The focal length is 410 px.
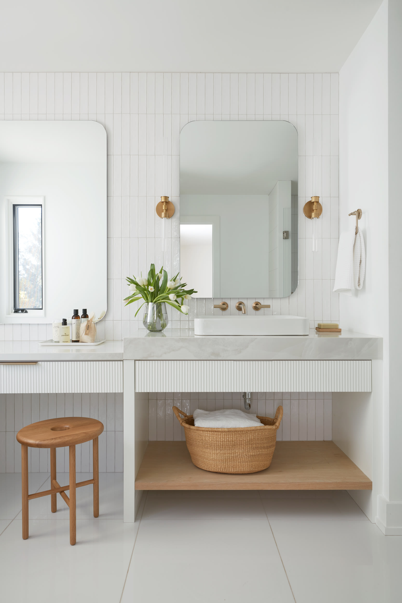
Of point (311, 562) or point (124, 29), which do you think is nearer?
point (311, 562)

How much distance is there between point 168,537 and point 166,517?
180 millimetres

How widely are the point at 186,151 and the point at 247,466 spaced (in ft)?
5.99

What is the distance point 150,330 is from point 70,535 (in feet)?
3.36

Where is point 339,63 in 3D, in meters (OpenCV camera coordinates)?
(0.82, -1.41, 2.41)

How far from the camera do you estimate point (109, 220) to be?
8.26ft

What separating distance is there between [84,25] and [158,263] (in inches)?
51.0

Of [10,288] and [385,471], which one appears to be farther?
[10,288]

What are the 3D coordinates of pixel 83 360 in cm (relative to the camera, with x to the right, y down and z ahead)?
(-57, 29, 197)

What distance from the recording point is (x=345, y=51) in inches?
90.0

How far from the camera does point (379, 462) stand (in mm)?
1909

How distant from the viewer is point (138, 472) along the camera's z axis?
205 centimetres

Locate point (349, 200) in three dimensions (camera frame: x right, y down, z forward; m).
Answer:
(0.86, -0.58, 2.35)

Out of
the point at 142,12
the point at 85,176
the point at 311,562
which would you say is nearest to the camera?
the point at 311,562

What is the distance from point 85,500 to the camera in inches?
86.0

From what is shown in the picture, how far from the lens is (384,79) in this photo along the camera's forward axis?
188cm

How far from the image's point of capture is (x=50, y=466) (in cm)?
211

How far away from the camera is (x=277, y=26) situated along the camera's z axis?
81.4 inches

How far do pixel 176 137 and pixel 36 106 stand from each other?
0.88m

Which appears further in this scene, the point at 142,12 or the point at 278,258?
the point at 278,258

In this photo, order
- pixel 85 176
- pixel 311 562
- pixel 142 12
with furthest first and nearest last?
1. pixel 85 176
2. pixel 142 12
3. pixel 311 562

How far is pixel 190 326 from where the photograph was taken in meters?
2.55

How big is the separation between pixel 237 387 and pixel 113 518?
0.89 metres
